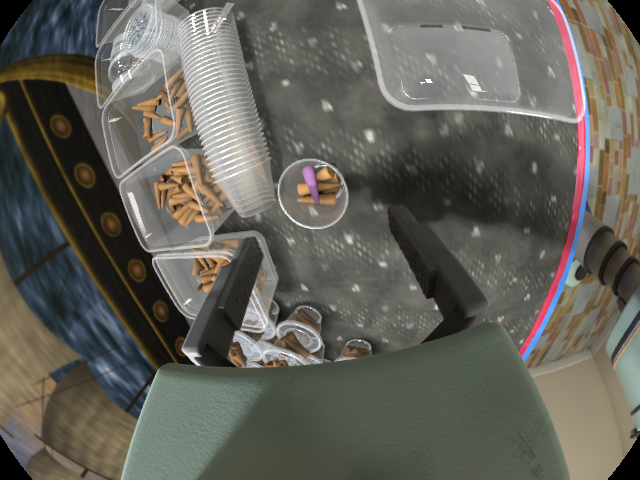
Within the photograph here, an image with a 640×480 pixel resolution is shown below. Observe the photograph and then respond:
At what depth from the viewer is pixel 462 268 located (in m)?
0.070

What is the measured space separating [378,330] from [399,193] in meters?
0.214

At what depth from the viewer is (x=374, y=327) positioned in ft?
1.054

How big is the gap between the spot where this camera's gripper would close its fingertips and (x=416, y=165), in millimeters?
137

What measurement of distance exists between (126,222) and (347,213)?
0.351 m

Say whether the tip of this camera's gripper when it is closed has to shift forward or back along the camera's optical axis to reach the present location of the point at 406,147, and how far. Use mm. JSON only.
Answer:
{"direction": "forward", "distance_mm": 64}

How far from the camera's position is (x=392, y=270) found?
26.7 cm

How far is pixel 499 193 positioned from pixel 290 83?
25.2 cm

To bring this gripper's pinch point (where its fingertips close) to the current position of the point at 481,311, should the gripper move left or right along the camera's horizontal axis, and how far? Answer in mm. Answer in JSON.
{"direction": "right", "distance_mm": 48}

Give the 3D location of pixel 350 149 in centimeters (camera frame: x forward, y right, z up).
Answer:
(21.5, 3.1, 9.2)

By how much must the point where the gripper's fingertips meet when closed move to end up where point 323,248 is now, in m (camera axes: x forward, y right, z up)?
(0.144, 0.003, -0.015)

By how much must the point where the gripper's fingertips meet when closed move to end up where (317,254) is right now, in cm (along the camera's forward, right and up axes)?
(15.1, -0.5, -2.3)

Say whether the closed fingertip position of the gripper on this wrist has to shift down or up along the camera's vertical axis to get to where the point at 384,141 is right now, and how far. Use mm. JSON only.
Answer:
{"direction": "up", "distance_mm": 93}

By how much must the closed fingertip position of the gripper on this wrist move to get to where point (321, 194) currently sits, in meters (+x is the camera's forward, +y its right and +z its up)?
(0.090, 0.000, 0.041)

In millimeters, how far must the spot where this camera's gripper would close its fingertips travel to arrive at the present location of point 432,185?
145

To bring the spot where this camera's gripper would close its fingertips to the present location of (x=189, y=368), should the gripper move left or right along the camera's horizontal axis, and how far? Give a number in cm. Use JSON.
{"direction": "left", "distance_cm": 3.3}

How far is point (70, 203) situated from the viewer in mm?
175

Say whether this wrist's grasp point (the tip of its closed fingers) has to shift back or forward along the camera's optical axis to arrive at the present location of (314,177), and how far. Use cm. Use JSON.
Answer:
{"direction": "forward", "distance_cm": 7.5}

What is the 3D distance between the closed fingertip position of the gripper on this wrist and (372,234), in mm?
131

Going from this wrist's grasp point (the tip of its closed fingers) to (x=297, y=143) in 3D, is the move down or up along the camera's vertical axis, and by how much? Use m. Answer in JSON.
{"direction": "up", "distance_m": 0.099}
